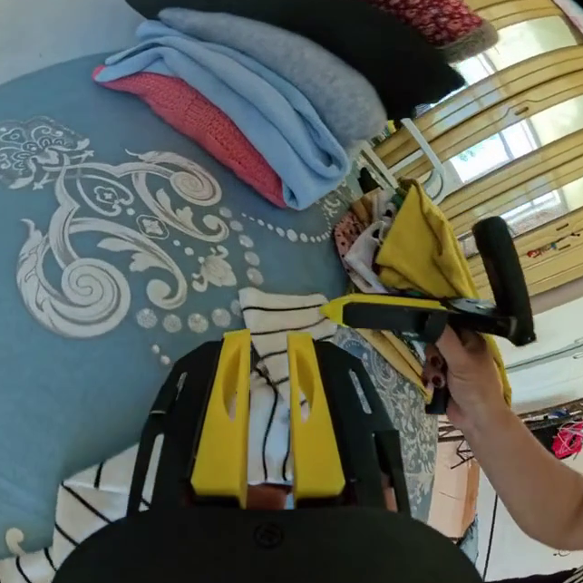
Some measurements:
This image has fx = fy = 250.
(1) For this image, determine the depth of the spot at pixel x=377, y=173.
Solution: 45.7 inches.
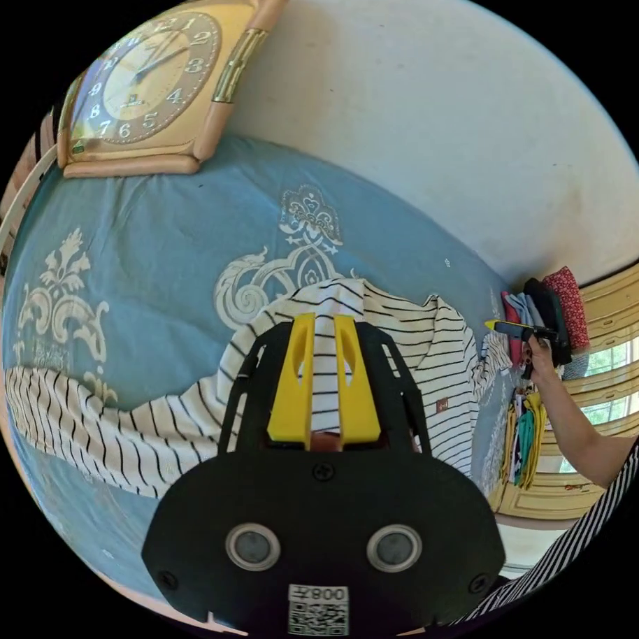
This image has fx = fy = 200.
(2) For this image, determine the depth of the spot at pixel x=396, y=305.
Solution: 15.0 inches.
